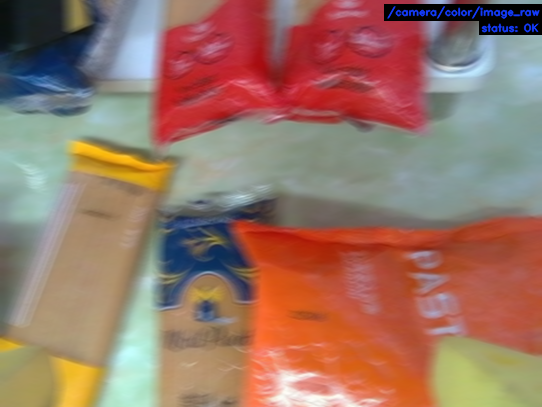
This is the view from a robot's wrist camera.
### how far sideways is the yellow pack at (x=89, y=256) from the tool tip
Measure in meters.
left 0.106 m

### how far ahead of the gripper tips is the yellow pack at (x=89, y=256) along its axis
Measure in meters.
~0.199 m

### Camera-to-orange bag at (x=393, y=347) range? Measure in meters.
~0.219 m

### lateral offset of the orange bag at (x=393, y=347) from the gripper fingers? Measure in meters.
right 0.076 m

